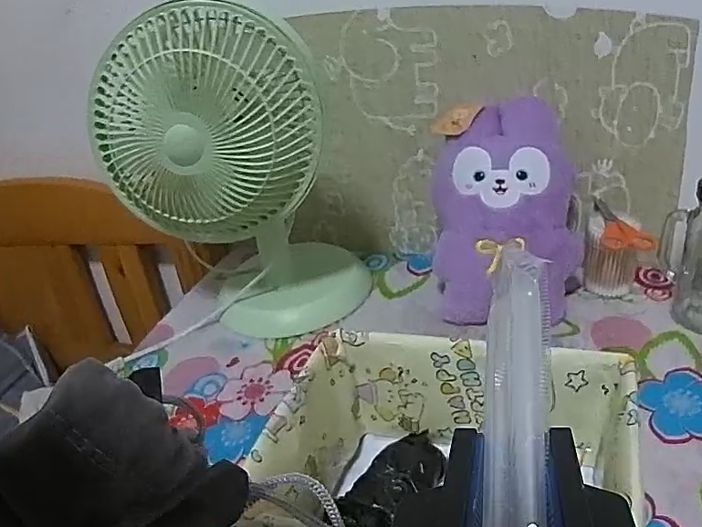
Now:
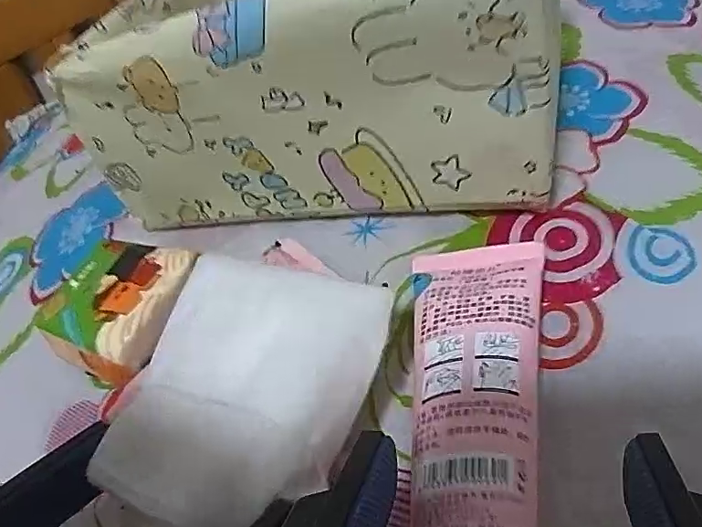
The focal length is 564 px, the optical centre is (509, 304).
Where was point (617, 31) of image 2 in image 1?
[663, 446]
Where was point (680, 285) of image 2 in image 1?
out of view
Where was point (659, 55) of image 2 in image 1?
[695, 481]
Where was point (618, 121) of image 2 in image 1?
out of view
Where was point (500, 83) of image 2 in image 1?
out of view
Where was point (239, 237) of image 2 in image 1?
out of view
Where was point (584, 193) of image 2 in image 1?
out of view
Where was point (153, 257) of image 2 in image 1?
out of view
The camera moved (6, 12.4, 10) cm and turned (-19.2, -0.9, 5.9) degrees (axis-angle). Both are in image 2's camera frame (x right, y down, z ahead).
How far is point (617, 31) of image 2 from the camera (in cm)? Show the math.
Same point in image 1: (663, 446)
Lens distortion: too large to triangulate
Estimated depth ≈ 31.1 cm
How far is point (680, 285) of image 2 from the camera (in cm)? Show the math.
Same point in image 1: out of view, so can't triangulate
Estimated depth ≈ 18.6 cm
